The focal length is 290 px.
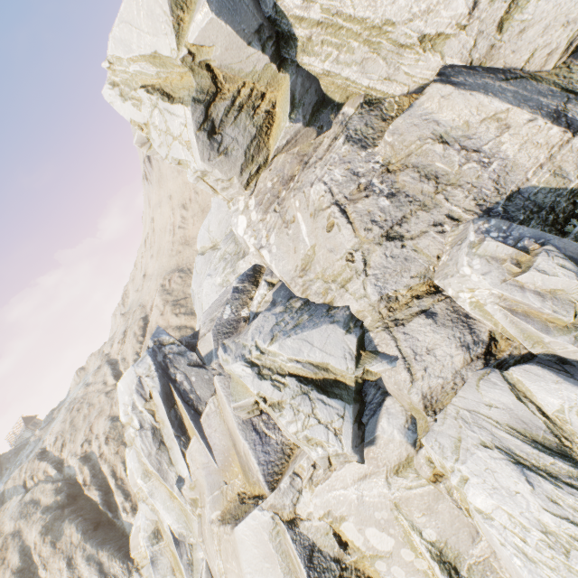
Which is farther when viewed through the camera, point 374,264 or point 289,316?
point 289,316

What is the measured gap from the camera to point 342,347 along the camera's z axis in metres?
9.49

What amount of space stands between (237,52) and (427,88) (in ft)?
21.8

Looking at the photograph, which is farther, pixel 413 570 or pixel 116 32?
pixel 116 32

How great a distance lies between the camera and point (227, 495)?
38.4ft

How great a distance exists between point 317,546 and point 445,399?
6.41 m

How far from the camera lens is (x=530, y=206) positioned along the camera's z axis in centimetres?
825

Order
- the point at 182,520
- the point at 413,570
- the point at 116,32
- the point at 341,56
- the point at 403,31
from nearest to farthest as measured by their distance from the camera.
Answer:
the point at 413,570 → the point at 403,31 → the point at 341,56 → the point at 116,32 → the point at 182,520

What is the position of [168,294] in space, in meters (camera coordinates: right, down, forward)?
(-12.95, 0.63, 31.03)

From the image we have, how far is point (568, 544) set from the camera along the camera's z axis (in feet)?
19.5

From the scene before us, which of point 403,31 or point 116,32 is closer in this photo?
point 403,31

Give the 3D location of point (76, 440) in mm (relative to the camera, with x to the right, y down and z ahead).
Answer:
(-20100, 14296, 27312)

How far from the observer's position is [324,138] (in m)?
11.8

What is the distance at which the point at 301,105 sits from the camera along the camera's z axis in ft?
37.0

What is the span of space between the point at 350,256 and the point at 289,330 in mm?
3422

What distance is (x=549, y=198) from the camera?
8055 millimetres

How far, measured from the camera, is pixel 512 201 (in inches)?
332

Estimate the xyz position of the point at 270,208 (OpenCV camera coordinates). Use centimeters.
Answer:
(-84, -366, 1308)

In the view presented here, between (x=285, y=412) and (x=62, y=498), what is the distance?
2467 centimetres

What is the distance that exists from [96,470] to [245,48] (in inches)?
1118

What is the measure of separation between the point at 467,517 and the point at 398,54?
1412 centimetres

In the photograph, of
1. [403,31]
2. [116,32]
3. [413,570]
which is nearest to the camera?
[413,570]

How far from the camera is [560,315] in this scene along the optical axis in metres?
6.66
